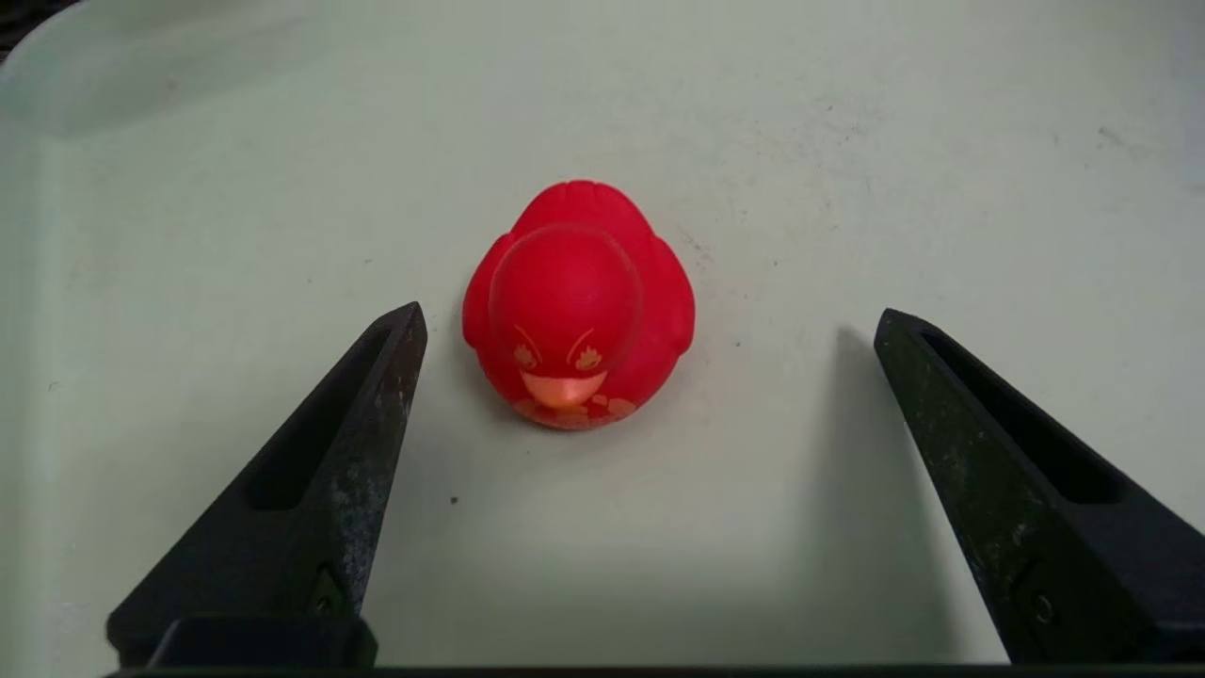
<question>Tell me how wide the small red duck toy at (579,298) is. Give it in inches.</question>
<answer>1.8 in.</answer>
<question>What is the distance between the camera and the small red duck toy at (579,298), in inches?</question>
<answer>3.7 in.</answer>
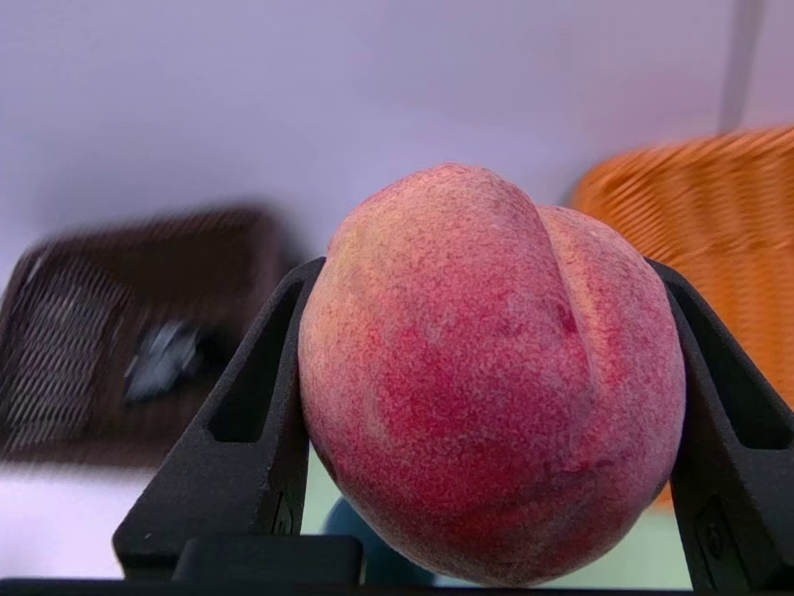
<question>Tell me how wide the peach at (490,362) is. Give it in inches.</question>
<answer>2.5 in.</answer>
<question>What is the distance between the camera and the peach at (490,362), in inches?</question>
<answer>2.7 in.</answer>
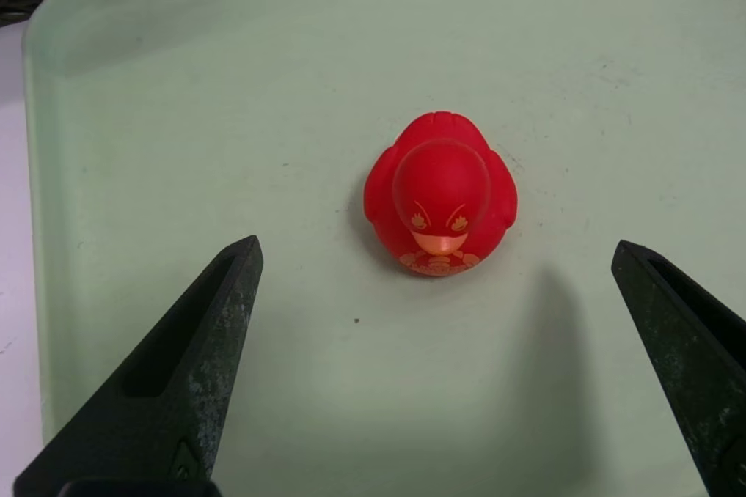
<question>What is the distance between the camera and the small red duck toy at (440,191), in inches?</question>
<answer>4.6 in.</answer>
